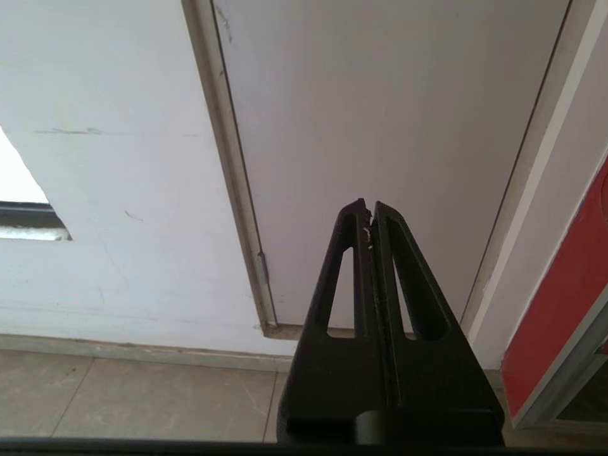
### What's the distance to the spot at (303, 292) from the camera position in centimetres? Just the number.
105.0

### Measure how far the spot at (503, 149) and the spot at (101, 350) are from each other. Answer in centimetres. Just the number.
125.4

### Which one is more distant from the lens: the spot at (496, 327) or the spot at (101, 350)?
spot at (101, 350)

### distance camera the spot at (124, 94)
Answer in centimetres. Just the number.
71.3

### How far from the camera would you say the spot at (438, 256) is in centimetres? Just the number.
89.6

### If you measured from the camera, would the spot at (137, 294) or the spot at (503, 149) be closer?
spot at (503, 149)

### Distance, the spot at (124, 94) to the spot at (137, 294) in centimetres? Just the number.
56.7

